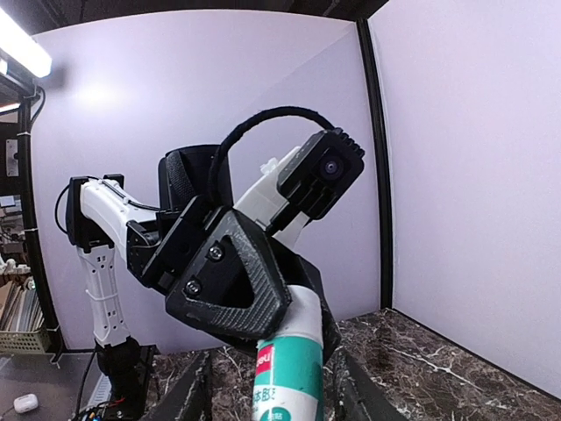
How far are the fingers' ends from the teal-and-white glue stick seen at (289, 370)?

about 0.011 metres

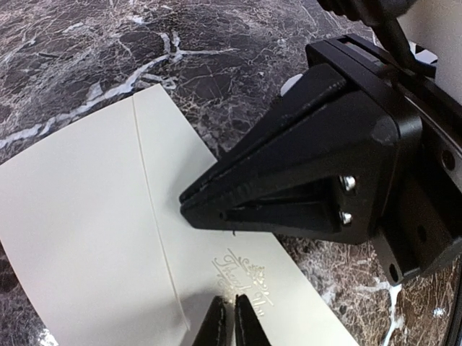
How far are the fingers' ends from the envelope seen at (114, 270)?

about 0.050 metres

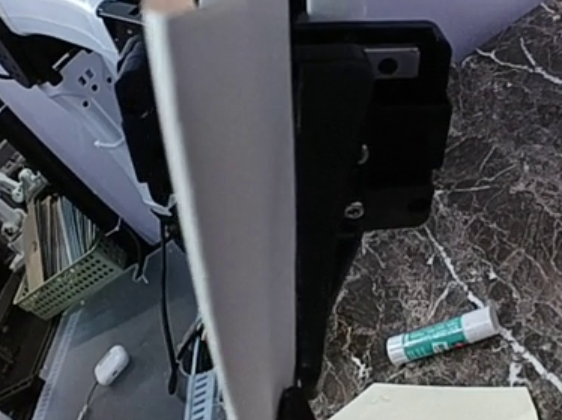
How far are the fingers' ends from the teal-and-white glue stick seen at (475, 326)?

about 0.303 metres

